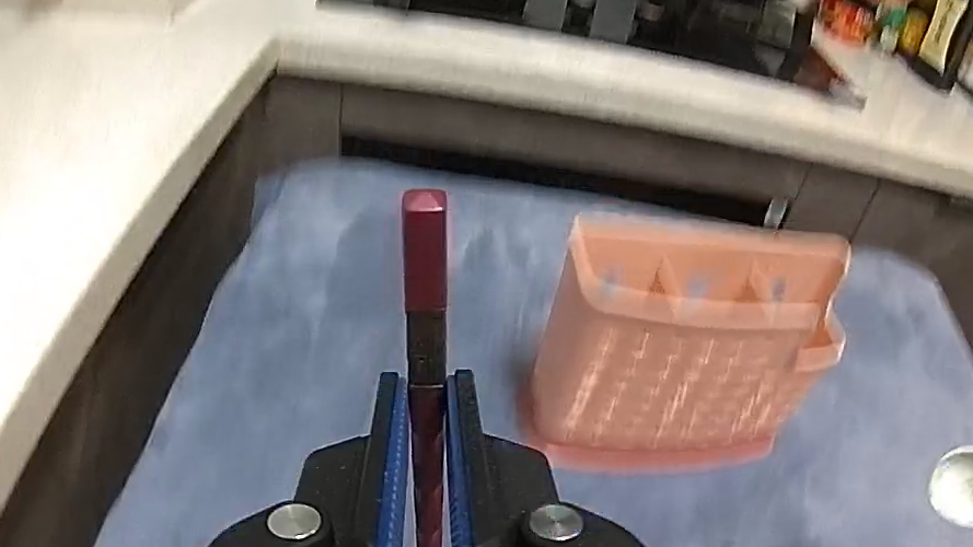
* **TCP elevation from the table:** 25 cm.
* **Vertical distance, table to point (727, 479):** 0 cm.
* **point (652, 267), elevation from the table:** 12 cm.
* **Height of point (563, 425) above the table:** 4 cm.
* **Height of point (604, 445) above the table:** 2 cm.
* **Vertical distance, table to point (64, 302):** 6 cm.
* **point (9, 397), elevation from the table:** 6 cm.
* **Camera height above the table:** 36 cm.
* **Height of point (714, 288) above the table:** 10 cm.
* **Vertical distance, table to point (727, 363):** 11 cm.
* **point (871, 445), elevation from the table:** 0 cm.
